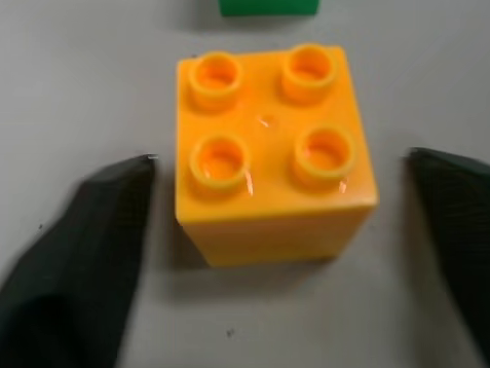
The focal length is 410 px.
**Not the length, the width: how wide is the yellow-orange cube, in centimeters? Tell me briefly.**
Just about 3.6 centimeters.

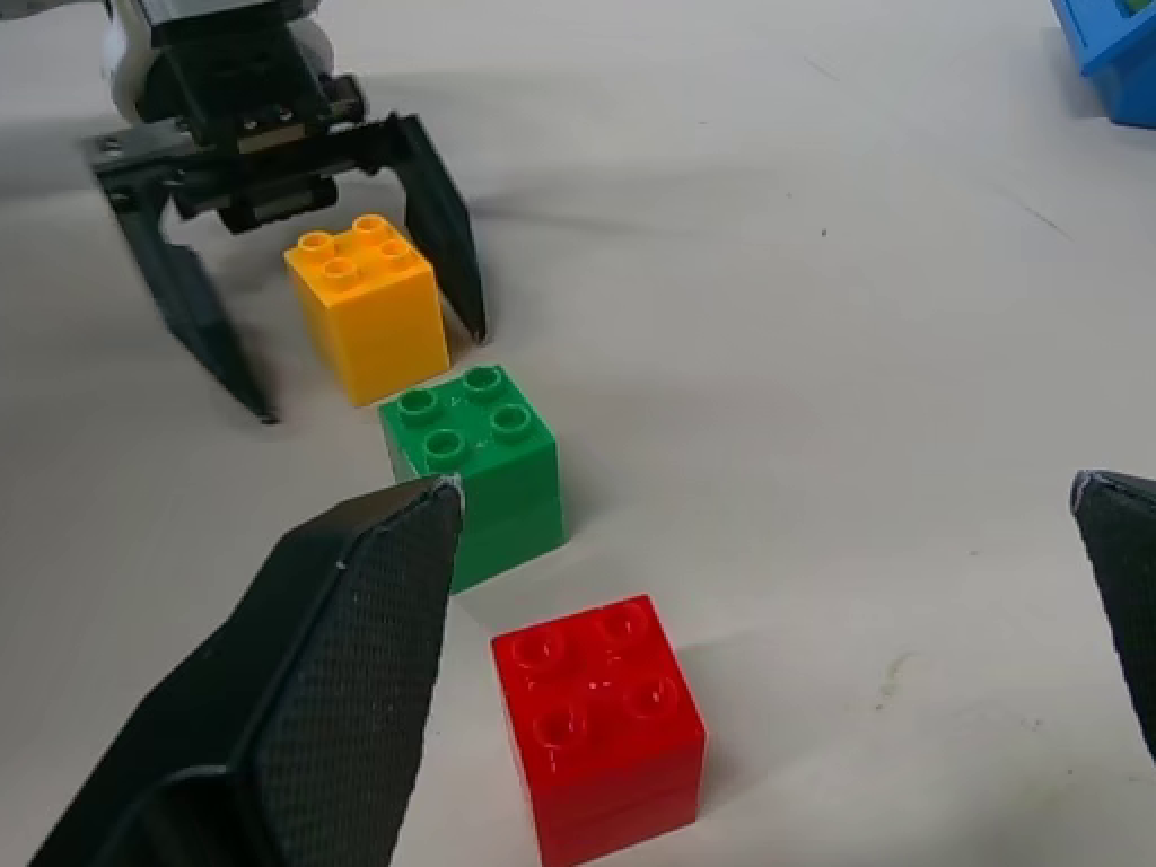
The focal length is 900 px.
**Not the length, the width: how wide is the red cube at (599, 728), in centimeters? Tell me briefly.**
Just about 2.9 centimeters.

